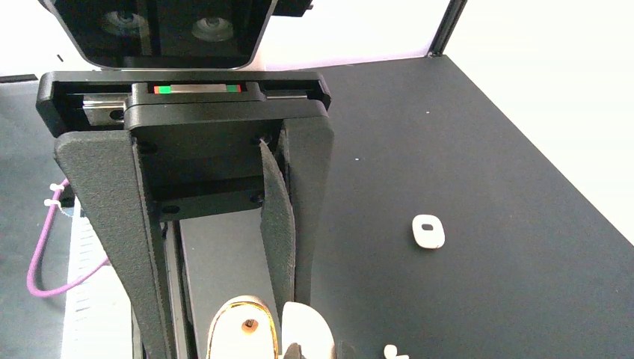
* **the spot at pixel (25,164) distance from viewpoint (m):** 0.494
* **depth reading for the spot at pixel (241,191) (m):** 0.134
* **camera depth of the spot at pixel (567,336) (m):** 0.434
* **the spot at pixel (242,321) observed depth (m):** 0.109
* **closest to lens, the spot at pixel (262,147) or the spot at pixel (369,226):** spot at pixel (262,147)
